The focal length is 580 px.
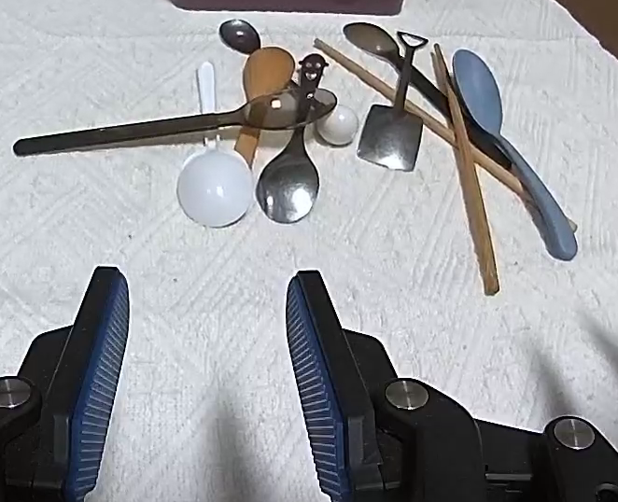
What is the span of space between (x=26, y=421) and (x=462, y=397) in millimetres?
176

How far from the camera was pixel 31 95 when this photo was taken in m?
0.29

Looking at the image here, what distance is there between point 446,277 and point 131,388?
0.14 metres

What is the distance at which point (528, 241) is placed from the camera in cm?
27.5

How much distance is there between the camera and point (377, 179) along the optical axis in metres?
0.29

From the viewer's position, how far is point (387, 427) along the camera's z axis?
8.4cm

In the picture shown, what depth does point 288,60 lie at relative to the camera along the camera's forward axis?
0.34 metres

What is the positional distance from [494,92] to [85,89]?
0.822 ft

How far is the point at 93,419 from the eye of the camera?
84mm

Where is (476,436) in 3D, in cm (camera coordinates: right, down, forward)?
(2.5, 2.7, 7.8)

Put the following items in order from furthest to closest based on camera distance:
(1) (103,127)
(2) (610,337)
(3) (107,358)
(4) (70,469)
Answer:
(1) (103,127) > (2) (610,337) > (3) (107,358) > (4) (70,469)

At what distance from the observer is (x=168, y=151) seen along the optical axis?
279mm

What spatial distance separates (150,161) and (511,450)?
23.2cm

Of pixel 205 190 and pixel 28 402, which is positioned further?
pixel 205 190

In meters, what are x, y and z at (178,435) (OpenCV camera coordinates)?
(-0.042, 0.065, 0.188)

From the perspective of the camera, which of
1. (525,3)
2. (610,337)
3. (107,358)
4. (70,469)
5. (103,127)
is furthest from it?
(525,3)

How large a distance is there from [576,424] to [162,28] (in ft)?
1.18

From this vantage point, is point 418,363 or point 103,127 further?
point 103,127

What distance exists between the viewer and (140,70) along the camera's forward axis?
0.32 metres

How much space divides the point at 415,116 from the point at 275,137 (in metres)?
0.09

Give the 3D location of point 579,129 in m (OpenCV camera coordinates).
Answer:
(0.184, -0.071, 0.350)

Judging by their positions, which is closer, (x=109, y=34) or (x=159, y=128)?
(x=159, y=128)

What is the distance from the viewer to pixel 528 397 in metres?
0.22
